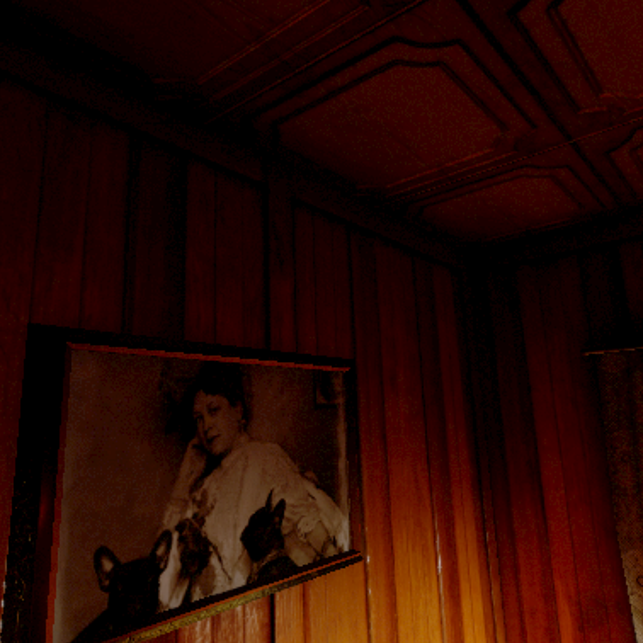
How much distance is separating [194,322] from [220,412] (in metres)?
0.24

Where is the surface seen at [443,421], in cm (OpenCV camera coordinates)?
(53, 42, 233)

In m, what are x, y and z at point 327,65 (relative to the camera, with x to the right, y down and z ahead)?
(0.02, -0.62, 1.29)

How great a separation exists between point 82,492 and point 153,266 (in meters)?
0.53

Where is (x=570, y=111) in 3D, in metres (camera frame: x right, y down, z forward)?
(0.72, -0.60, 1.51)

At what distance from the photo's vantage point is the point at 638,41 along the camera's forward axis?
1.23 meters

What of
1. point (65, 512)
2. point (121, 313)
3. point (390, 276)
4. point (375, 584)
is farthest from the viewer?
point (390, 276)

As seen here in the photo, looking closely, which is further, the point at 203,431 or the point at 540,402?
the point at 540,402

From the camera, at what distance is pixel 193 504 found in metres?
1.32

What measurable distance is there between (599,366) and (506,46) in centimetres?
147

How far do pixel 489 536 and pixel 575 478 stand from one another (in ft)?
1.56

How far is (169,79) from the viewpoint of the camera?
1336 millimetres

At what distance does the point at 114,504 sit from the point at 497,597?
1.97 metres

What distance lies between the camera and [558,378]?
2430 mm

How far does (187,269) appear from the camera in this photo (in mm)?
1420

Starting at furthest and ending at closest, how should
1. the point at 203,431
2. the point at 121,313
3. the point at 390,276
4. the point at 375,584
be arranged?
the point at 390,276
the point at 375,584
the point at 203,431
the point at 121,313

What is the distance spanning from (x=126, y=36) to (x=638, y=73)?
126cm

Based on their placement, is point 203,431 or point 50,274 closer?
point 50,274

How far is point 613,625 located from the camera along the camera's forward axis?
219 centimetres

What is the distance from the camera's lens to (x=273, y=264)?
1.67 m

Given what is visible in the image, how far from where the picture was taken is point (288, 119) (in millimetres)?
1525

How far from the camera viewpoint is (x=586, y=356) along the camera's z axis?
2.30m
